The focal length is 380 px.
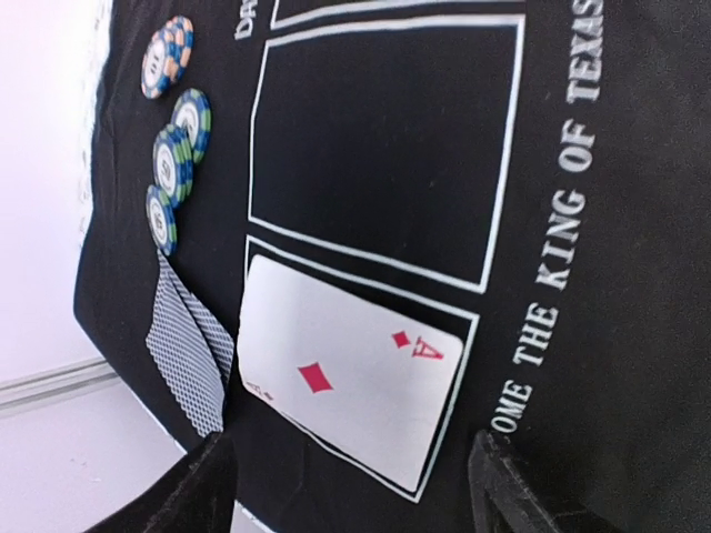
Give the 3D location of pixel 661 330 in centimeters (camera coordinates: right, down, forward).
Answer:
(6.8, 1.5, 6.3)

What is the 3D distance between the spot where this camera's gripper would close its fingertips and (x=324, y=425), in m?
0.04

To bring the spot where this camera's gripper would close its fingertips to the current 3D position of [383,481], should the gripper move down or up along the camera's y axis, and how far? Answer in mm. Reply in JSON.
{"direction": "down", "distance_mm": 26}

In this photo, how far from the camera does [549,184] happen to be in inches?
3.01

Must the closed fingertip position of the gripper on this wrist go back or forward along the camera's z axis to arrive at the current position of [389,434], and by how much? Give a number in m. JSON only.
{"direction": "forward", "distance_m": 0.019}

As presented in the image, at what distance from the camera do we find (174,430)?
0.21 metres

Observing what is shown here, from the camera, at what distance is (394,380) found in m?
0.11

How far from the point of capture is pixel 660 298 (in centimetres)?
6.3

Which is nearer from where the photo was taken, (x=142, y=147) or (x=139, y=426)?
(x=142, y=147)

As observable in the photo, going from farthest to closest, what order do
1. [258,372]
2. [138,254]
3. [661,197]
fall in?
[138,254] → [258,372] → [661,197]

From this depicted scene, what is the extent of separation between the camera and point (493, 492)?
77 mm

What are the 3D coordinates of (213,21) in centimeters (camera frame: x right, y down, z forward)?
(-6.6, -11.4, 14.7)

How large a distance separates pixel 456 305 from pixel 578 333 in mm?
32

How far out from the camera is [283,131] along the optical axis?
0.13 meters

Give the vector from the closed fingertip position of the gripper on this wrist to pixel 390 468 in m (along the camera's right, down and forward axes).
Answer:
(0.013, 0.018, 0.021)

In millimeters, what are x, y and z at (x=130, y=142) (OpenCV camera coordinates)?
(-149, -80, 217)

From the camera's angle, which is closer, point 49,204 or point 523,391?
point 523,391

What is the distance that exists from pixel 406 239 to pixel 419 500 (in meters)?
0.09

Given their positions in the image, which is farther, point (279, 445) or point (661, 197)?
point (279, 445)

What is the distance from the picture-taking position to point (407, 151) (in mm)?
98

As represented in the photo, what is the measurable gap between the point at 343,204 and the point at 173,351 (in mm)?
153

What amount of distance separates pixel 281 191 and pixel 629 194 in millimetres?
107

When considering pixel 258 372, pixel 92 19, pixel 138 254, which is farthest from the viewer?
pixel 92 19

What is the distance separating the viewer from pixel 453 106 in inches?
3.46

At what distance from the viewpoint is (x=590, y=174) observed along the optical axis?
70mm

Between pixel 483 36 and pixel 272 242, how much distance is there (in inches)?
3.84

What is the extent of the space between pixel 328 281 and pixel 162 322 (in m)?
0.14
